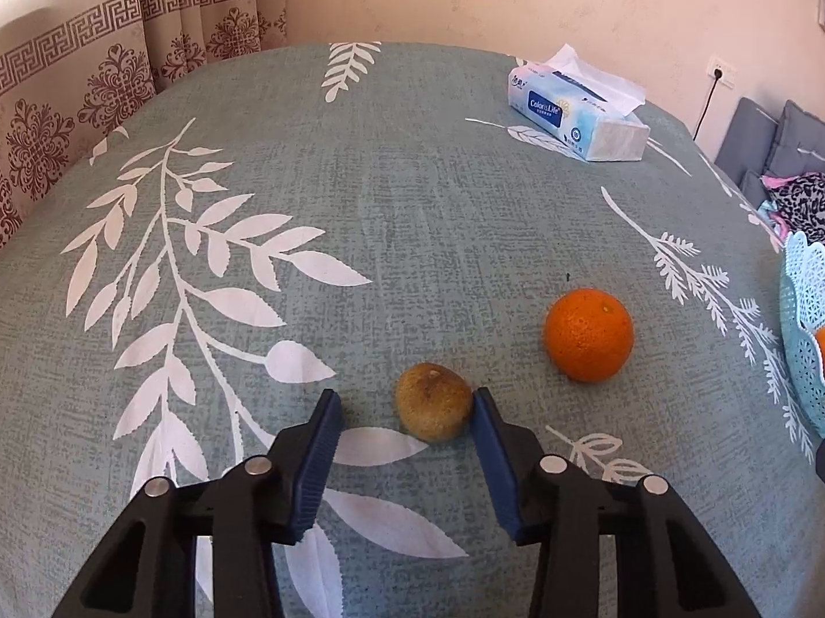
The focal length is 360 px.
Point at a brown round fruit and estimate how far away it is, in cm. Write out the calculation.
Location: (432, 398)
Edges: (396, 388), (468, 417)
Size in pixels = √((468 - 396)² + (417 - 388)²) = 78 px
Real size ≈ 2.6 cm
Depth = focal length · real size / size in pixels = 360 · 2.6 / 78 = 12.0 cm
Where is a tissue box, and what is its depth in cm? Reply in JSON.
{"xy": [548, 96], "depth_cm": 26.0}
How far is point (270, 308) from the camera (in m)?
0.151
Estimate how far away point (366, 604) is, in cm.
8.4
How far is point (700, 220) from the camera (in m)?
0.232
